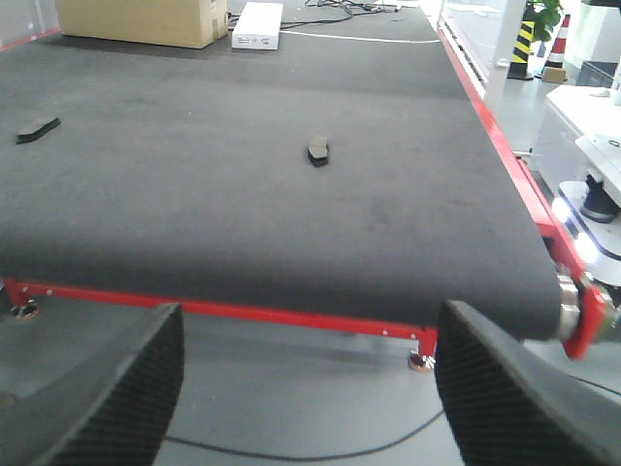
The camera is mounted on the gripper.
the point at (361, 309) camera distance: 59.5 centimeters.
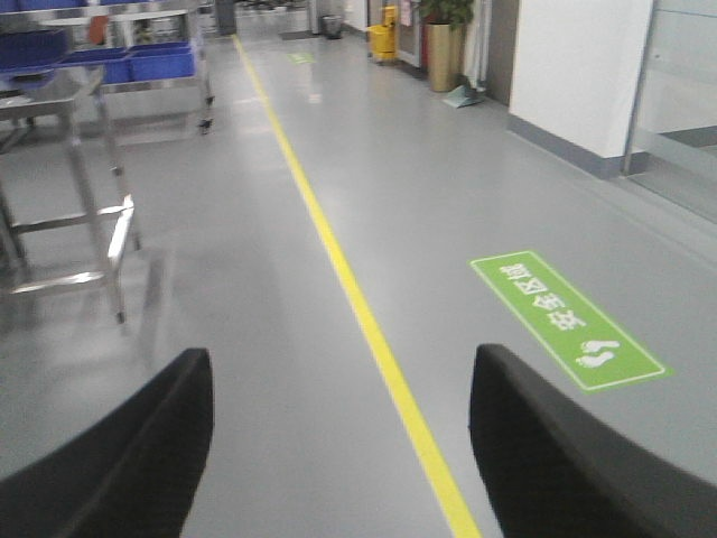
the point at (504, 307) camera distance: 189.0 centimeters.
